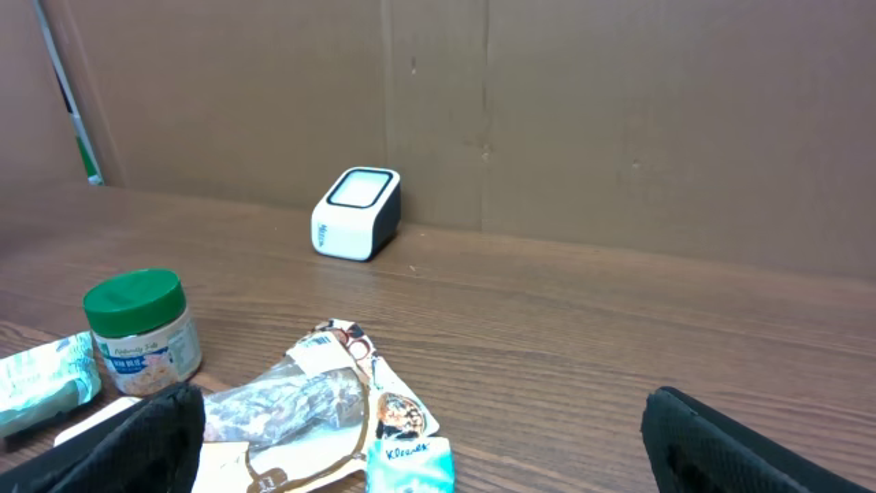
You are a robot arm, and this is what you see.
Working up from the photo's lower edge, would the teal pack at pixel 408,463 be met later than the packet at pixel 49,378?
Answer: No
Should the camera swing left or right to carry the jar away from the centre of the view?
Answer: Right
Suppose a fan blew on the jar from the side that faces the centre of the picture. Which way would it get pushed, left or right?
Answer: Left
Consider two statements: the packet at pixel 49,378 is to the right of the teal pack, and the packet at pixel 49,378 is to the left of the teal pack. Which statement fails, the first claim or the second claim?
Answer: The first claim
Mirror the photo across its vertical centre line. From the packet at pixel 49,378, which way is the teal pack now, left or right?
Answer: Left
If you index the photo as a matrix with rows counted from the top, does the teal pack sit in an earlier row than the packet at pixel 49,378?
Answer: No
